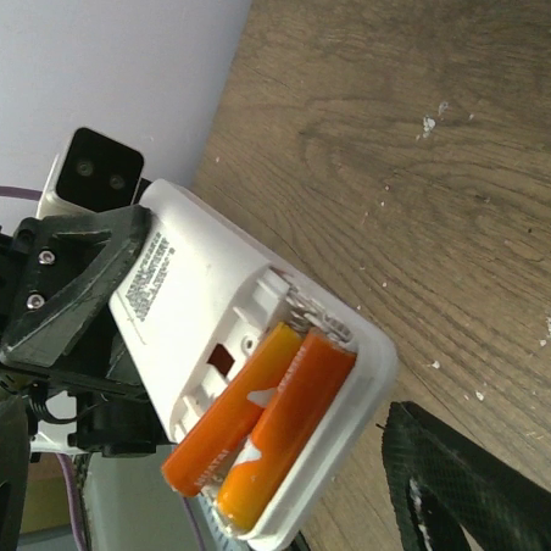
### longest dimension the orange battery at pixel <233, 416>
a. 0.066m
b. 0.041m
b. 0.041m

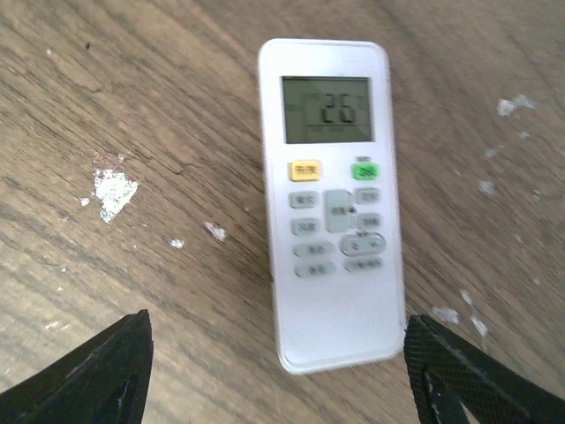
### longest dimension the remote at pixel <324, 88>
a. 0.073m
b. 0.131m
b. 0.131m

